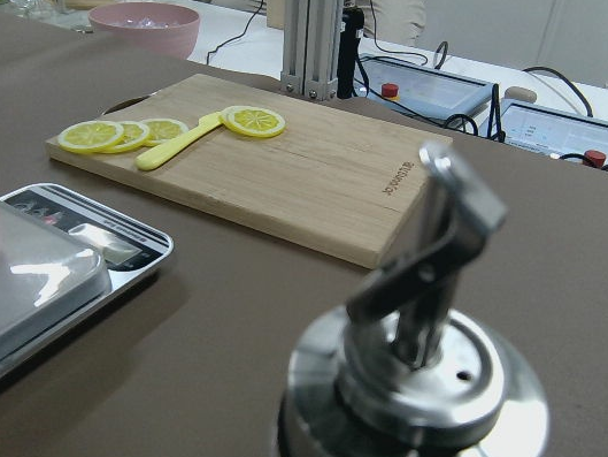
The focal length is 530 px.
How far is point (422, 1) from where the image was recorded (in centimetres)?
157.3

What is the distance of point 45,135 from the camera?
54.6 centimetres

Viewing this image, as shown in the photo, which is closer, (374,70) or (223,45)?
(374,70)

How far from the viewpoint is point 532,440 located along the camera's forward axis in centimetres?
9.8

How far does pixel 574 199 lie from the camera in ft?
1.65

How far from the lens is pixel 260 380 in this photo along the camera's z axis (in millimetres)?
306

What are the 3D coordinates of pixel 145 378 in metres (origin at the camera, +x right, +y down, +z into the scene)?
(-0.090, 0.085, 0.303)

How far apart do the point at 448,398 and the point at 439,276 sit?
0.94 inches

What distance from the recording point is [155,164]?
0.47 m

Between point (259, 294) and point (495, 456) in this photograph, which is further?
point (259, 294)

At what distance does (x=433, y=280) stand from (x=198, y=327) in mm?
264

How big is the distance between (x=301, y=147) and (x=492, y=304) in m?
0.24

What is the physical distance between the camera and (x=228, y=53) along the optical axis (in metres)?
1.16

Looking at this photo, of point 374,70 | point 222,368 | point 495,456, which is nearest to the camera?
point 495,456

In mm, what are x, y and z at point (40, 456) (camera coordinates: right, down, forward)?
(-128, 111, 261)

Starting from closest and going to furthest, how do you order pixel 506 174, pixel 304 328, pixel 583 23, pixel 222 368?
pixel 222 368, pixel 304 328, pixel 506 174, pixel 583 23

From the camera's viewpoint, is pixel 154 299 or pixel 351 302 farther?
pixel 154 299

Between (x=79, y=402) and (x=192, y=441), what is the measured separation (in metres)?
0.07

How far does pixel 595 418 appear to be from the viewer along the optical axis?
29.4 centimetres

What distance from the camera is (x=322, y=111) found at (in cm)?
60.3

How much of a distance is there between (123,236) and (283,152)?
18.7 cm

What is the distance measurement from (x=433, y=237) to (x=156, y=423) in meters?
0.23

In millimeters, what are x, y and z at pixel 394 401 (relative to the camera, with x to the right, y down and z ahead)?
(17, 33, 99)
